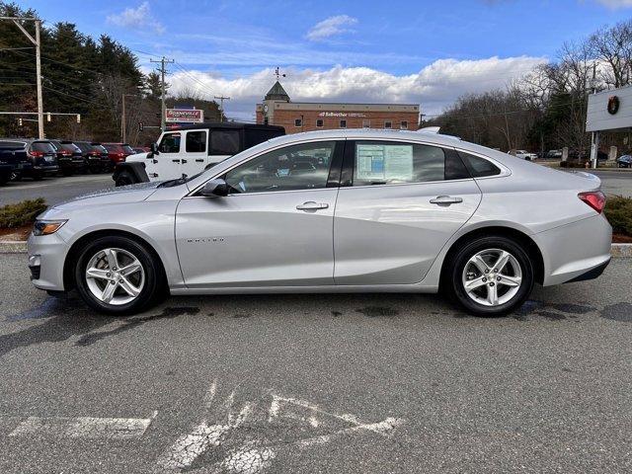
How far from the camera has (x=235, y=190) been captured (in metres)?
4.48

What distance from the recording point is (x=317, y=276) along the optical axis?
4.42 m

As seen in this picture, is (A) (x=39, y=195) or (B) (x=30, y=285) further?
(A) (x=39, y=195)

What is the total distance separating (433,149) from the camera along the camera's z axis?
4570 millimetres

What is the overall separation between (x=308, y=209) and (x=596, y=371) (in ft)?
8.11

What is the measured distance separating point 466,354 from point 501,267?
102 centimetres

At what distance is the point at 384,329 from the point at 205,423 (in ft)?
6.24

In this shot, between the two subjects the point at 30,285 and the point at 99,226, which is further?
the point at 30,285

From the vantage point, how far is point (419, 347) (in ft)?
12.9

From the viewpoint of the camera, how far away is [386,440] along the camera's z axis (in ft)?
8.78

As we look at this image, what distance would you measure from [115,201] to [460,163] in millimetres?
3124

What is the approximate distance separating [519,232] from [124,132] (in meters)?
69.7

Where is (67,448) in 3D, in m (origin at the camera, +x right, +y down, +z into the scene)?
(-1.28, 1.09, 2.61)

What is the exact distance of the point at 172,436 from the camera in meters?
2.73

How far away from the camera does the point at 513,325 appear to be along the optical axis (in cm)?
441

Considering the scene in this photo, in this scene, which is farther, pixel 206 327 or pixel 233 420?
pixel 206 327

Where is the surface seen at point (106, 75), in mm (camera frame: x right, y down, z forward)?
(-33156, -25511, 79875)

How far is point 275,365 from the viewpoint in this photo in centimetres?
361

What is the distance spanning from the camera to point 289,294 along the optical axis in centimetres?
527

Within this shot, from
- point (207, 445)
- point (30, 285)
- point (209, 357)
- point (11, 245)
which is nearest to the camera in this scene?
point (207, 445)

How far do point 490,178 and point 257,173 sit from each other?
2.07 metres

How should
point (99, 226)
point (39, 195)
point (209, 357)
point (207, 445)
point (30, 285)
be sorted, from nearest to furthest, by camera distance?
point (207, 445) < point (209, 357) < point (99, 226) < point (30, 285) < point (39, 195)

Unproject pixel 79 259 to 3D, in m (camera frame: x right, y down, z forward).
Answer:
(-2.11, 0.20, 4.51)
